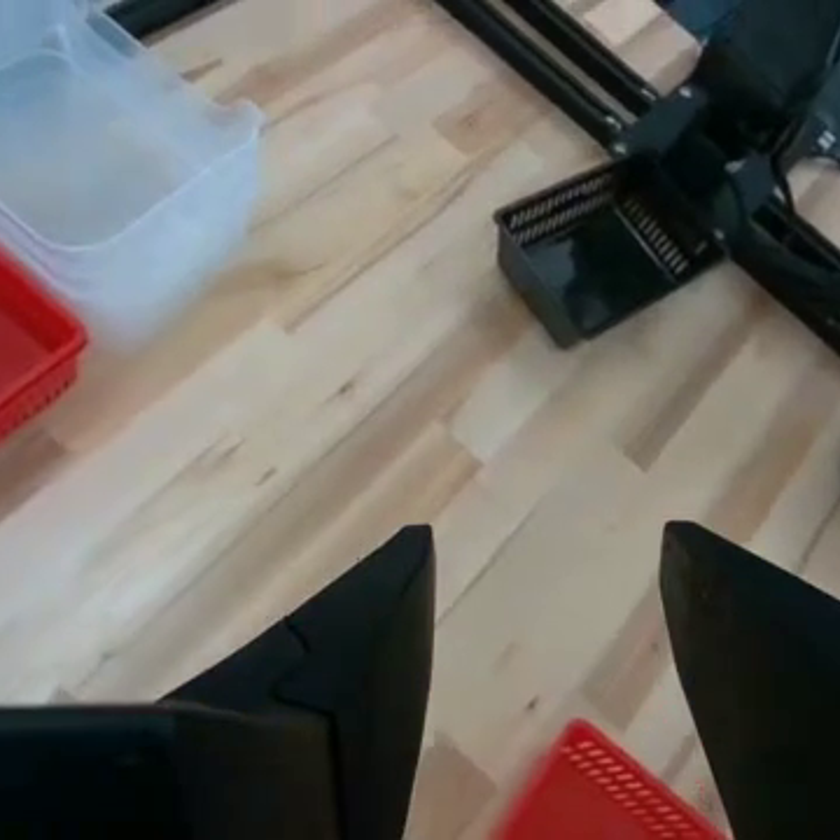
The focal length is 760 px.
Which direction must the black basket seen at [603, 243] be moved, horizontally, to be centred in the photograph? Answer: left
Is the black basket seen at [603, 243] less than 200 mm wide? (yes/no) Answer: yes
